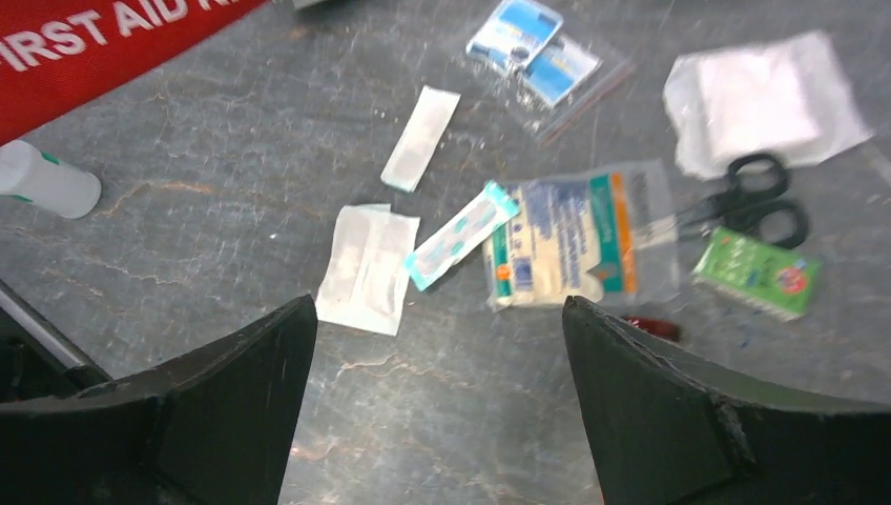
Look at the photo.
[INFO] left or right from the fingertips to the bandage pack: right
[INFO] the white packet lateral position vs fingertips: 5 centimetres left
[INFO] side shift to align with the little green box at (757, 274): 18 centimetres right
